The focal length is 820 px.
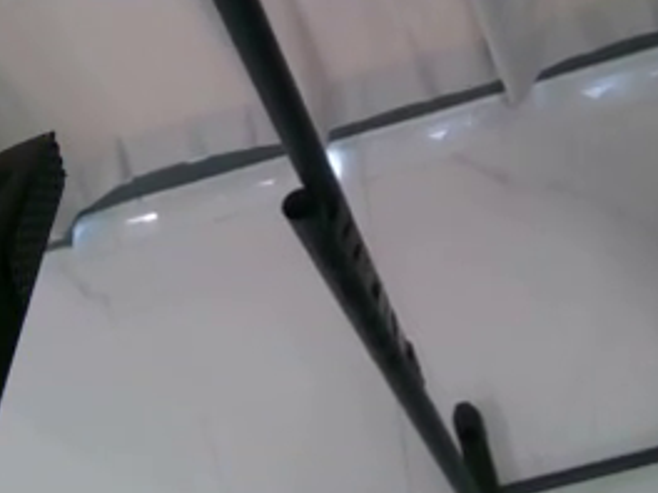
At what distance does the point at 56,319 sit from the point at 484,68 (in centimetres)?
90.4

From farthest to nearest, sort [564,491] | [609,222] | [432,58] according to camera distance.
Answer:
[432,58], [609,222], [564,491]

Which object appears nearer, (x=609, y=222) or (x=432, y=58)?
(x=609, y=222)

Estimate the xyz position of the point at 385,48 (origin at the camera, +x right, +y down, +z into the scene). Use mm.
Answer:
(99, -355, 1431)

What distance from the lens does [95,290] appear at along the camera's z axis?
1497mm

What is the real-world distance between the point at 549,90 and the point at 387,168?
0.323m

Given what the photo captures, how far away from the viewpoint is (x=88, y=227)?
159.0cm

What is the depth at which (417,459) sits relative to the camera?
1.144 m

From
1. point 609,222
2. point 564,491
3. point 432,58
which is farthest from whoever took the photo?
point 432,58

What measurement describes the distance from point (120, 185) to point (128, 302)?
257 millimetres

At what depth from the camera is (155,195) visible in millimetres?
1580

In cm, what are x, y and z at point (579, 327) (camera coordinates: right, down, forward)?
(35.9, 11.5, 119.1)

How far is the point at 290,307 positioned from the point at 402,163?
338mm

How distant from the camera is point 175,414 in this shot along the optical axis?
1.305 m

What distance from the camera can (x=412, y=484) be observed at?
113.6 cm

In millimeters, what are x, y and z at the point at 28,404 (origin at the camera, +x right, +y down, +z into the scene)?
(-514, 269, 1396)

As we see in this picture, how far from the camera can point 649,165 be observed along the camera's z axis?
131.2 cm

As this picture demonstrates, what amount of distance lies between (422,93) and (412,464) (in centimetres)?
67.7

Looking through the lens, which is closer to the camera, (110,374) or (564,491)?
(564,491)

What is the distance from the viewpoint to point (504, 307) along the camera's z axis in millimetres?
1245

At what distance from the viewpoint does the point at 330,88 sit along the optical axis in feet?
4.826

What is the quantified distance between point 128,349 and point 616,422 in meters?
0.784

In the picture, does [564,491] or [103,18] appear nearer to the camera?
[564,491]
